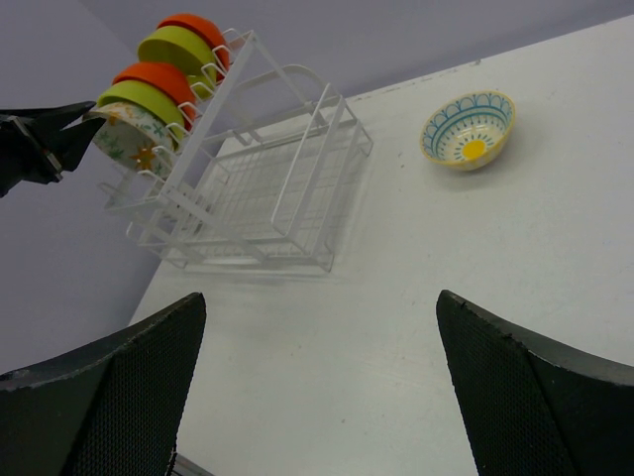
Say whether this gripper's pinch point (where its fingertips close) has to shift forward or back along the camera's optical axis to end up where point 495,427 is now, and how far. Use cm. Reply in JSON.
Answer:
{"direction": "back", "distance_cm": 5.1}

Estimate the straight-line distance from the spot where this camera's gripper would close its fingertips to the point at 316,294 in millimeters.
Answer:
420

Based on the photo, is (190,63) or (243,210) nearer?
(190,63)

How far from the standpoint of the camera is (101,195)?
2.736 feet

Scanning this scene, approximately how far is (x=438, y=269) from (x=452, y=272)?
18 mm

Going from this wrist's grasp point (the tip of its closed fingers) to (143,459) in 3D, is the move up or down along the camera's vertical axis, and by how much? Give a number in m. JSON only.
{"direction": "down", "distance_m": 0.036}

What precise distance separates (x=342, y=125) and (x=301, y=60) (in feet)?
0.664

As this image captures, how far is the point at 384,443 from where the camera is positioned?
1.331 feet

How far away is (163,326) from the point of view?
110mm

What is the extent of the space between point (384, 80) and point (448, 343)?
2.366 ft

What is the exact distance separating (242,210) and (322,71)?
324mm

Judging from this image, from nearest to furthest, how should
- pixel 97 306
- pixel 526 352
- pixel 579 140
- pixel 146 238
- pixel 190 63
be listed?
pixel 526 352 → pixel 579 140 → pixel 190 63 → pixel 97 306 → pixel 146 238

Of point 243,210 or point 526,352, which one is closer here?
point 526,352

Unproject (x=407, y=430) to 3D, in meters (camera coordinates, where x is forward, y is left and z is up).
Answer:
(0.401, -0.086, -0.193)

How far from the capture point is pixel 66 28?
778mm

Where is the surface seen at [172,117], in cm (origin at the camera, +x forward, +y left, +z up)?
(48.6, 19.1, 15.9)

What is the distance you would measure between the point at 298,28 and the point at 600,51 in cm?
48.3

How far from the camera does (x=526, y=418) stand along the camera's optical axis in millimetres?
84

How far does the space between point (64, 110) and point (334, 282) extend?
15.34 inches

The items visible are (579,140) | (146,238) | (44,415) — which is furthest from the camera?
(146,238)

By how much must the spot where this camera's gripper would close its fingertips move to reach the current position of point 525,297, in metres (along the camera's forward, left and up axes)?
(0.252, -0.209, -0.038)

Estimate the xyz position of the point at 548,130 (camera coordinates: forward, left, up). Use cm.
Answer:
(48.8, -28.2, 14.4)

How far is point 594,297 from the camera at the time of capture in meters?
0.367

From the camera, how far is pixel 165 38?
50.1 centimetres

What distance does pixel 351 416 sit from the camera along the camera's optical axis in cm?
44.2

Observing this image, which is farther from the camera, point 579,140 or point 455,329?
point 579,140

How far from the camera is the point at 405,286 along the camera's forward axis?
49.0cm
